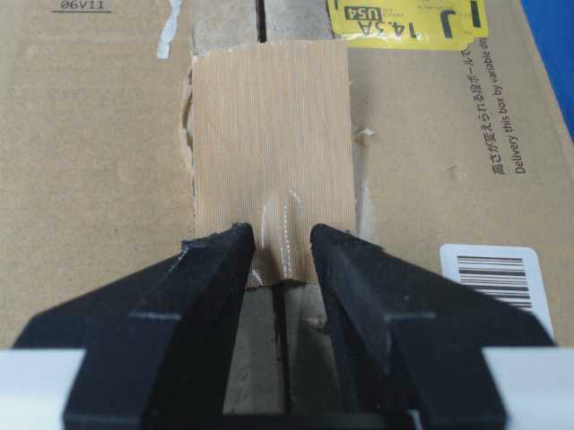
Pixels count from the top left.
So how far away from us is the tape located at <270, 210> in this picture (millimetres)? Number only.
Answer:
172
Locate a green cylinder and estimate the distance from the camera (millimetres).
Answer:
Not in the image
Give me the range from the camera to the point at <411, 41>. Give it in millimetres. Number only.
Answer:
215
